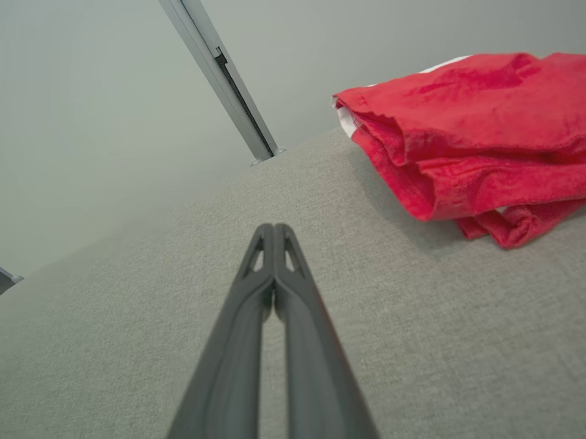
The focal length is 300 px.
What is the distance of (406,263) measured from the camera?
8.11 inches

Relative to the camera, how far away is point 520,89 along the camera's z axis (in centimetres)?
22.6

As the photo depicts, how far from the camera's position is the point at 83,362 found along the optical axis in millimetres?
269

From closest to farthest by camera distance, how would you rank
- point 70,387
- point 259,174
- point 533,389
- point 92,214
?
point 533,389, point 70,387, point 259,174, point 92,214

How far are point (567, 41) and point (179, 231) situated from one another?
32.97 inches

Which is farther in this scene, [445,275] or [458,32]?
[458,32]

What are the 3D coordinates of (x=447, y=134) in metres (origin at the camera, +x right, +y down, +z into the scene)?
(0.090, -0.050, 0.178)

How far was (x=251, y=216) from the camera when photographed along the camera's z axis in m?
0.33

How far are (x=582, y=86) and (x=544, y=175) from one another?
103mm

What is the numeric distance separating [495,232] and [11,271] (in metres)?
1.35

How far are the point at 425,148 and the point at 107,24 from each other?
0.67 meters

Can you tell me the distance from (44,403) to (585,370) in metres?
0.39

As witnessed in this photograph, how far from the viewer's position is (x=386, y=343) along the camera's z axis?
0.18 m

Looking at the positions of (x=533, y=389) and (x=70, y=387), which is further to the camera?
(x=70, y=387)

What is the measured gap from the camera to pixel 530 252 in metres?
0.18

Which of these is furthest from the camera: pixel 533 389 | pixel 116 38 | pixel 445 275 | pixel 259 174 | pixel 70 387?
pixel 116 38

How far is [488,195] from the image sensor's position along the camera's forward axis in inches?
7.01

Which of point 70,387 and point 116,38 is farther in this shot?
point 116,38

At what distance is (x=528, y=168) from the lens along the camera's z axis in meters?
0.18

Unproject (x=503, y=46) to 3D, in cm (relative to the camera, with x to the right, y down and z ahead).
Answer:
(42.8, -35.1, 60.7)

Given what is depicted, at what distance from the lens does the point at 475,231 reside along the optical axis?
0.20 metres

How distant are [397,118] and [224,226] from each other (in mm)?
218

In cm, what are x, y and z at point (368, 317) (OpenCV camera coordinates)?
(4.7, 6.1, 19.0)
